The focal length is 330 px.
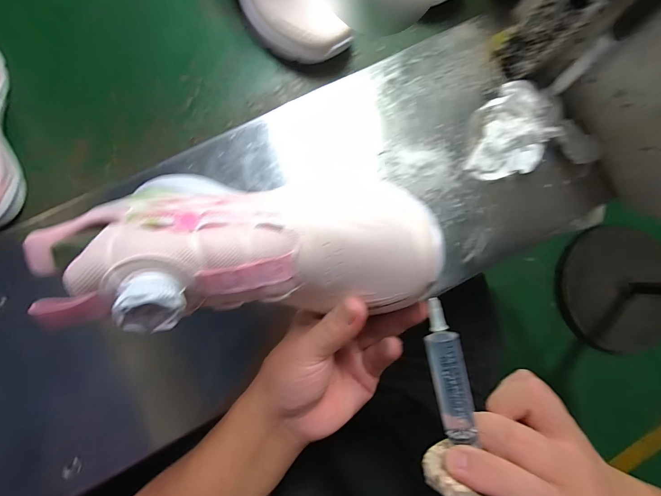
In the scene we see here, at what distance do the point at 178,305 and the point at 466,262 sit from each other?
27.0 cm

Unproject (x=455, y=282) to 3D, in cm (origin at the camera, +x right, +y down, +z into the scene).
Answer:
(12.1, 3.3, 32.7)

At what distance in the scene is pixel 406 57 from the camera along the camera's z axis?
1.126 ft

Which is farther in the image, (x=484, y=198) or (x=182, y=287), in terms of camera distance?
(x=484, y=198)

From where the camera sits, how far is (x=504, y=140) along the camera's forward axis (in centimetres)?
32.7

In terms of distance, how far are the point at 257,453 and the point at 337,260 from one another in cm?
15.6

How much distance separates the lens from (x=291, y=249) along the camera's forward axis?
0.176 metres

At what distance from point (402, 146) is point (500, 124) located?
9.6 cm

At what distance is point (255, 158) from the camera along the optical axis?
31.8 centimetres

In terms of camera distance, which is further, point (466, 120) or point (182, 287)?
point (466, 120)

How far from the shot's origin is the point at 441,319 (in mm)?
189

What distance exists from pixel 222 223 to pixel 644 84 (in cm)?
36.4

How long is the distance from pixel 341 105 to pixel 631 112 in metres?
0.261

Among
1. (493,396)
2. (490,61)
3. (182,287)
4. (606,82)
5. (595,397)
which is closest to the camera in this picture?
(182,287)

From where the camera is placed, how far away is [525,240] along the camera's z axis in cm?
34.2

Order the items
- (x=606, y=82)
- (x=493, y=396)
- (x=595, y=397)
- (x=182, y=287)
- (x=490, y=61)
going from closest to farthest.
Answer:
(x=182, y=287) → (x=493, y=396) → (x=606, y=82) → (x=490, y=61) → (x=595, y=397)

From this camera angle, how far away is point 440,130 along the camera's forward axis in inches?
13.26

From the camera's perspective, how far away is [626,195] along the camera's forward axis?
1.111 feet

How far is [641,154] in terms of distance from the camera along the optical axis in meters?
0.310

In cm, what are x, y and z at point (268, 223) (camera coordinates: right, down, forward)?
(-3.3, -1.3, 17.2)

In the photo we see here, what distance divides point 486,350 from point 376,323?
1.181 feet

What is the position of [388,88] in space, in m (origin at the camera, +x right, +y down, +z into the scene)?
(0.059, -0.165, 0.342)
